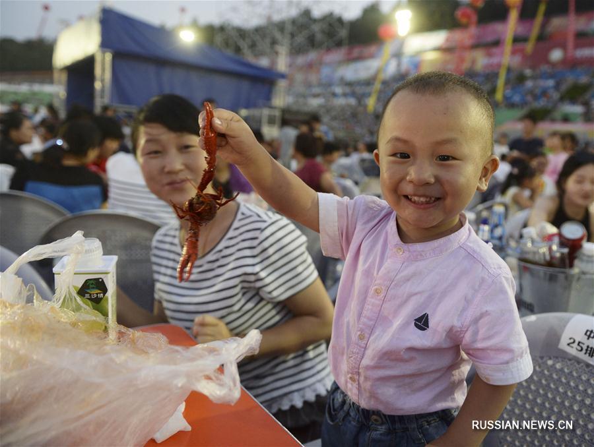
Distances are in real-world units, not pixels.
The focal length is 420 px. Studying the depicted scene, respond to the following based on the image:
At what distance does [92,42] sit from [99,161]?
24.2ft

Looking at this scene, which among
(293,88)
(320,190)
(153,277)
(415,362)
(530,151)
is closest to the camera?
(415,362)

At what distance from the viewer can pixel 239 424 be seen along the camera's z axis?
922 millimetres

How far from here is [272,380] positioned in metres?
1.64

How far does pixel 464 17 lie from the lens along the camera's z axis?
825 inches

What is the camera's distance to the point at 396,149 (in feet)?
3.23

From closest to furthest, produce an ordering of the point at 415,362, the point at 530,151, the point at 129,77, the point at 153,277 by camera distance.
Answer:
the point at 415,362 → the point at 153,277 → the point at 530,151 → the point at 129,77

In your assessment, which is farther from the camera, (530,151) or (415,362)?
(530,151)

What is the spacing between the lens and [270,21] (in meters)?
21.0

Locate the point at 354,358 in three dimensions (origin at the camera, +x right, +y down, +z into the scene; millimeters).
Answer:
(150, 355, 1106)

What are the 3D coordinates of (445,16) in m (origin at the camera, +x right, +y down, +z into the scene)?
(10.38, -14.48, 29.47)

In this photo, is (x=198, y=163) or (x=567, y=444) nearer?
(x=567, y=444)

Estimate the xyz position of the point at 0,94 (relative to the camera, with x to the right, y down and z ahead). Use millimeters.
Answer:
(-19225, -8362, 27375)

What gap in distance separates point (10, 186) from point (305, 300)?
10.7 ft

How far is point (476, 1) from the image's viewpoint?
17.6 meters

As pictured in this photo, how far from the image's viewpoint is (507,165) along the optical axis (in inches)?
294

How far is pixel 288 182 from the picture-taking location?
1153mm

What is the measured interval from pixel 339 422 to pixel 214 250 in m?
0.73

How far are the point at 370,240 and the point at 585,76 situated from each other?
2406 centimetres

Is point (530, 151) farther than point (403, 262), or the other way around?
point (530, 151)

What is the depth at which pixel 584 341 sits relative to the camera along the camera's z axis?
43.4 inches

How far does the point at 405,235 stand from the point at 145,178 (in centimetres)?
111

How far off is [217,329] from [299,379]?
516 millimetres
